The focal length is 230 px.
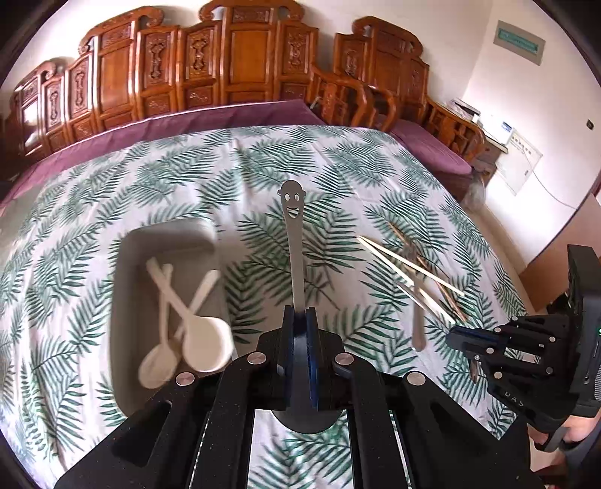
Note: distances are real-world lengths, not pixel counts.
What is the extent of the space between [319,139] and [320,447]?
594mm

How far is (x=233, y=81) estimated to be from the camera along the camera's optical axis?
862mm

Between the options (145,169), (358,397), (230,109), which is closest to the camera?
(358,397)

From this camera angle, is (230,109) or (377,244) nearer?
(377,244)

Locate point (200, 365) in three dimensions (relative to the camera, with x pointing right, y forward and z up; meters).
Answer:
(-0.093, 0.186, -0.102)

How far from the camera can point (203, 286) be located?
24.6 cm

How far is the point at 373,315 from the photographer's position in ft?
0.870

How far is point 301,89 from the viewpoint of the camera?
983 millimetres

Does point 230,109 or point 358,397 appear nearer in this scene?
point 358,397

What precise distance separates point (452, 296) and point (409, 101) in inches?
56.66

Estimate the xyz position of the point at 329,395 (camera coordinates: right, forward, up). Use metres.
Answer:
(0.010, 0.067, -0.046)

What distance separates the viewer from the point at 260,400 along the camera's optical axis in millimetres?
67

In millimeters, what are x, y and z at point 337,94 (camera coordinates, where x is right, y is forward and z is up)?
(150, 760, 649)

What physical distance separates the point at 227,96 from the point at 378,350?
1207 millimetres

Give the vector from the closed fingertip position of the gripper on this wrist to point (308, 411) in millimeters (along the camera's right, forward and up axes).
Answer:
(4, -27, -48)

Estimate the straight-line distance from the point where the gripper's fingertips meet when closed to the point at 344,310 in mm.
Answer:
146

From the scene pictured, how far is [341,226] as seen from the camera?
34.6cm

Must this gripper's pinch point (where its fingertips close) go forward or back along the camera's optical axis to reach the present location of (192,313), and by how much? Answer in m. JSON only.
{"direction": "forward", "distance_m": 0.088}

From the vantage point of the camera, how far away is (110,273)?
0.238 m

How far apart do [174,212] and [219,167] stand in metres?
0.136

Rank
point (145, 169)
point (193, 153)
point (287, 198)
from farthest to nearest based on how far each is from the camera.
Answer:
1. point (193, 153)
2. point (145, 169)
3. point (287, 198)

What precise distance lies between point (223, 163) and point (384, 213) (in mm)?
315

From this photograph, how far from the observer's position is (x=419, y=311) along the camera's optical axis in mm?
277

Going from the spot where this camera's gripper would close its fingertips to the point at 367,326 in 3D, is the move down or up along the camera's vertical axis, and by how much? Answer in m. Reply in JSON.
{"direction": "down", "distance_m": 0.048}

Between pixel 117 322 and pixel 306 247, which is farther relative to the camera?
pixel 306 247

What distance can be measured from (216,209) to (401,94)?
144.1 centimetres

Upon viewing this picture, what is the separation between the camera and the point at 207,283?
24.9 centimetres
